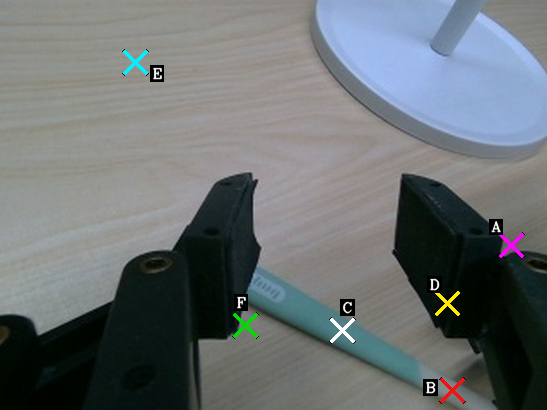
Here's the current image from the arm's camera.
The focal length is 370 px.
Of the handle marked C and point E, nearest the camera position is the handle marked C.
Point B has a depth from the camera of one hundred forty-six millimetres.
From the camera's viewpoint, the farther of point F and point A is point A.
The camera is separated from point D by eighty millimetres.
